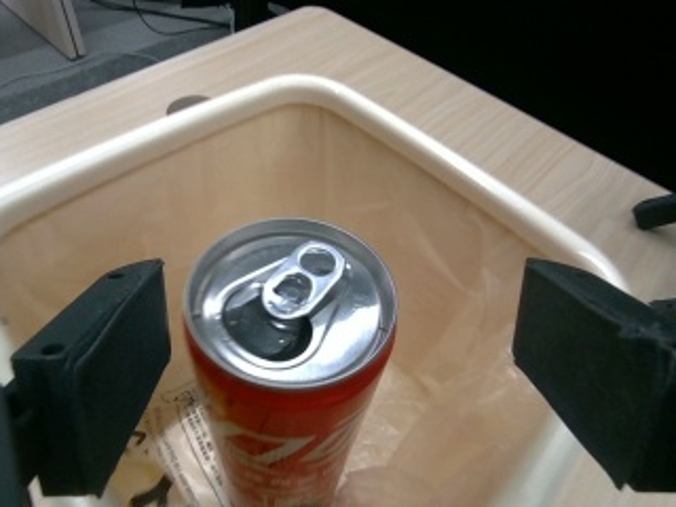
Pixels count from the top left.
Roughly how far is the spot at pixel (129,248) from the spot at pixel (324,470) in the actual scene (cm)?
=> 10.8
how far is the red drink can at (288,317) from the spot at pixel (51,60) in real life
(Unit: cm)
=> 177.3
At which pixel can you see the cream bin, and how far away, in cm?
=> (123,148), 14.9 centimetres
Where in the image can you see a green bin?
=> Not in frame
